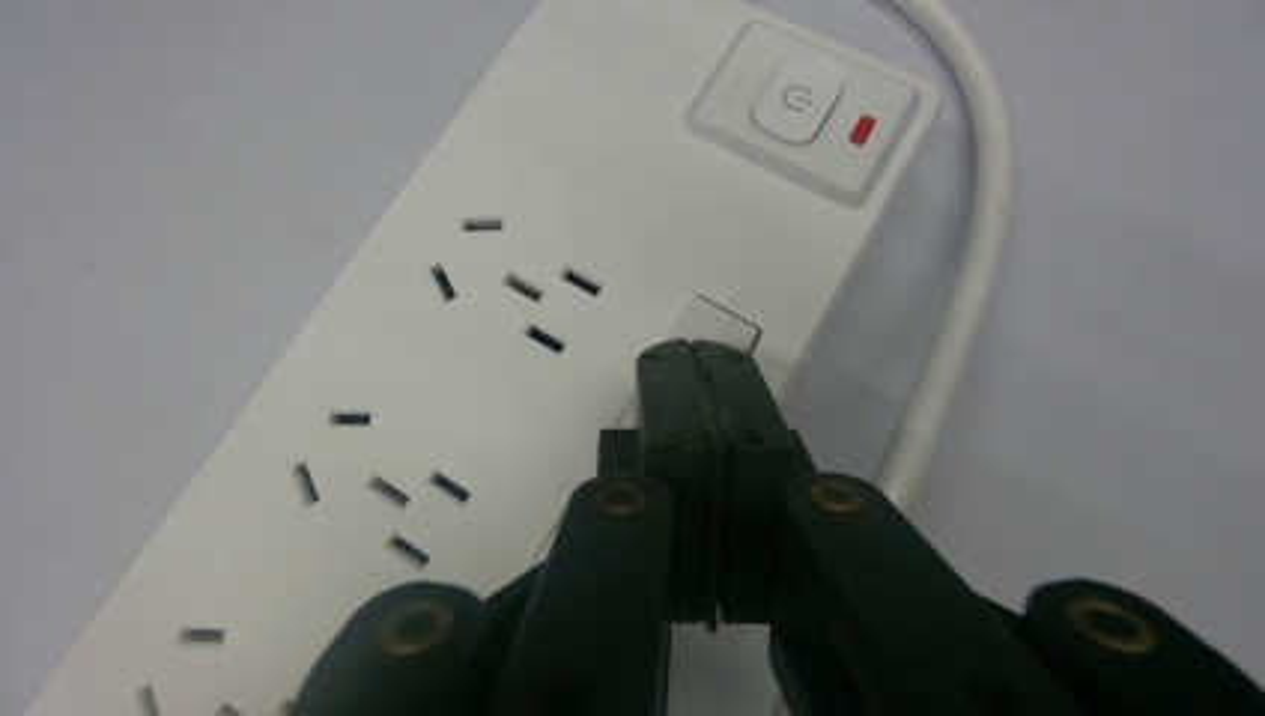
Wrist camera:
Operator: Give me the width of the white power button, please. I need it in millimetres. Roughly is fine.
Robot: about 13 millimeters
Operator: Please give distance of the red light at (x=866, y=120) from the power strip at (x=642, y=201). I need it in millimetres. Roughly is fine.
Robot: about 45 millimeters
